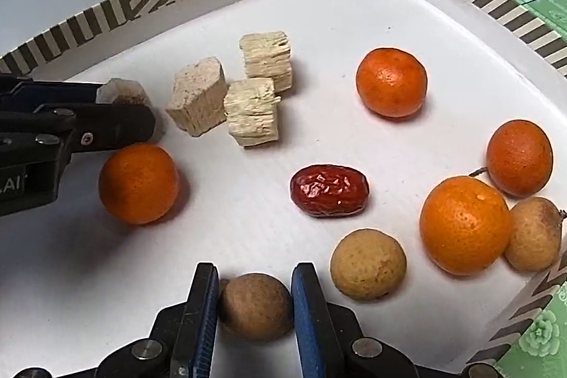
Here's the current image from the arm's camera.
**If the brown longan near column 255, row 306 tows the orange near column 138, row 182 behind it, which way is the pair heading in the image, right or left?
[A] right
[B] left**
A

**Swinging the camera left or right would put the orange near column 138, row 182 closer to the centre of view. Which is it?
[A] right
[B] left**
B

